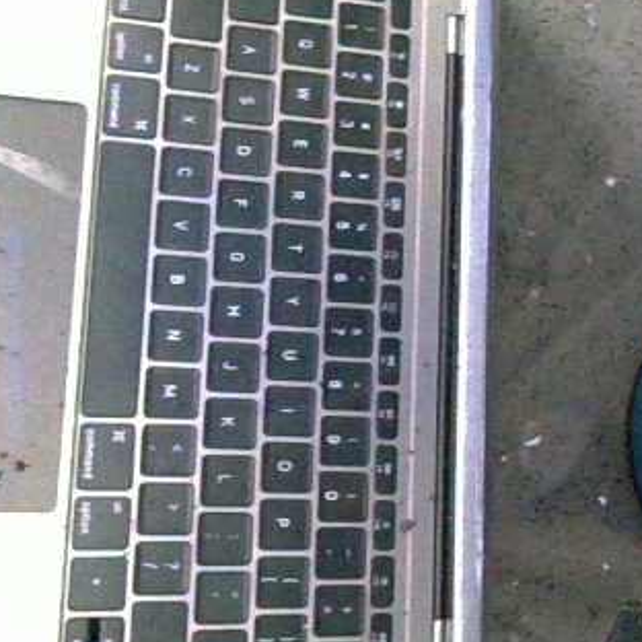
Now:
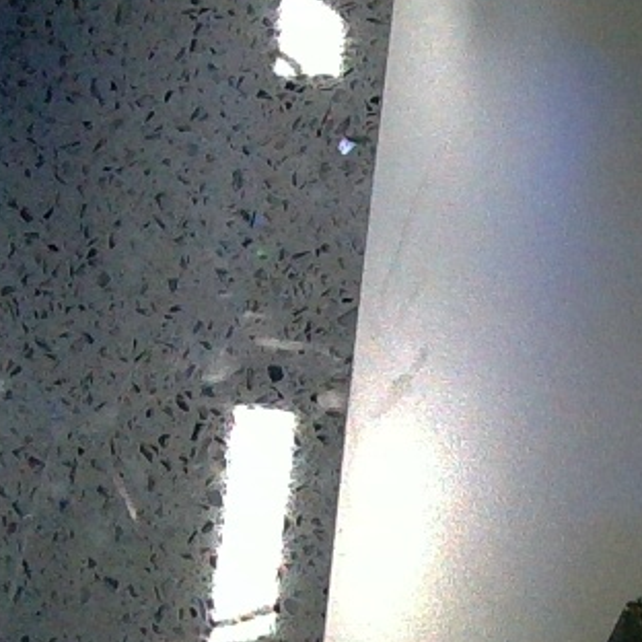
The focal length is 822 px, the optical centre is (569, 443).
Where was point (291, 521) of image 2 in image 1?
out of view
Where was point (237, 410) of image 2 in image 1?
out of view
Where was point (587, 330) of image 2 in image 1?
out of view
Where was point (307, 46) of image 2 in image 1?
out of view
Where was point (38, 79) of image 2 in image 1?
out of view
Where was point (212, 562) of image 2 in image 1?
out of view
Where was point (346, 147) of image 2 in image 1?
out of view
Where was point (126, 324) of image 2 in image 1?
out of view
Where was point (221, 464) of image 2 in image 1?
out of view
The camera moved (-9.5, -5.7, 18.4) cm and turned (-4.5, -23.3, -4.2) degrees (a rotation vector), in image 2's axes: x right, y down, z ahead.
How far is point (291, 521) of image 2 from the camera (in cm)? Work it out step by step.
In image 1: out of view, so can't triangulate
Estimated depth ≈ 13.9 cm
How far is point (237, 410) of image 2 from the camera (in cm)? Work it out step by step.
In image 1: out of view, so can't triangulate
Estimated depth ≈ 14.3 cm
